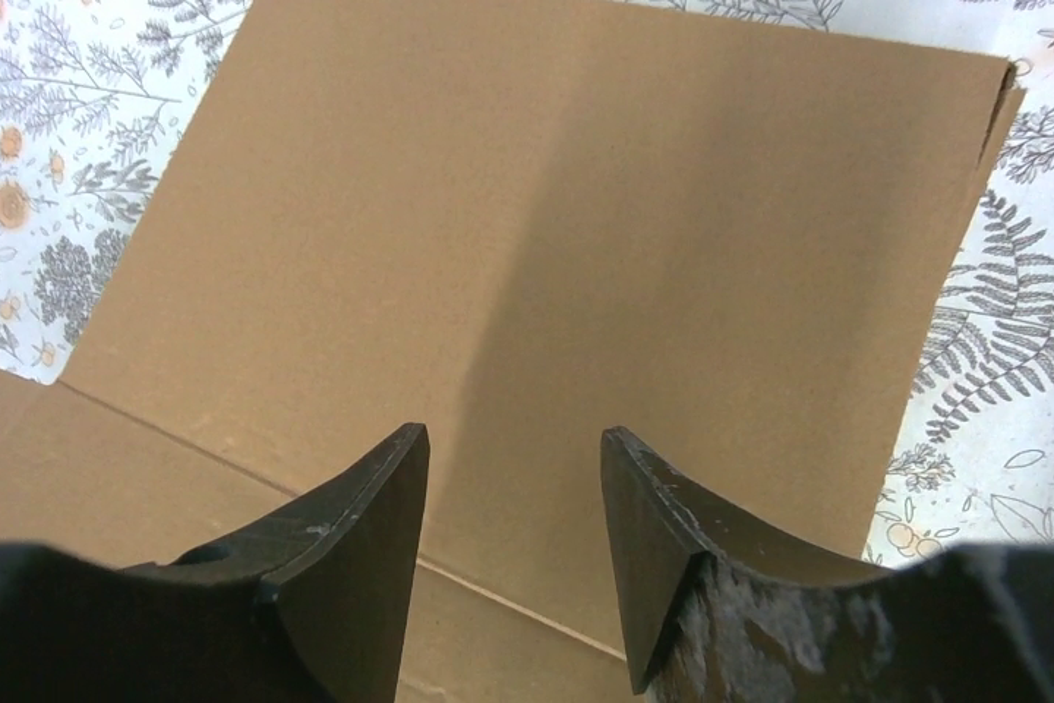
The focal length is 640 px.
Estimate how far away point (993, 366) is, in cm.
22.5
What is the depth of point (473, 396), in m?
0.193
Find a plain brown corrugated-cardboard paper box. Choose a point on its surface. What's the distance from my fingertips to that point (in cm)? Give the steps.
Where the fingertips would meet: at (513, 437), depth ~ 14.9 cm
Plain brown corrugated-cardboard paper box: at (535, 220), depth ~ 20.0 cm
Ahead = object depth - fingertip depth = 20.0 - 14.9 = 5.1 cm
Right of the fingertips ~ 0.6 cm
Down from the fingertips ~ -6.2 cm
Distance = sqrt(ahead**2 + right**2 + down**2) = sqrt(5.1**2 + 0.6**2 + (-6.2)**2) = 8.1 cm
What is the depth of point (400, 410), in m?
0.197
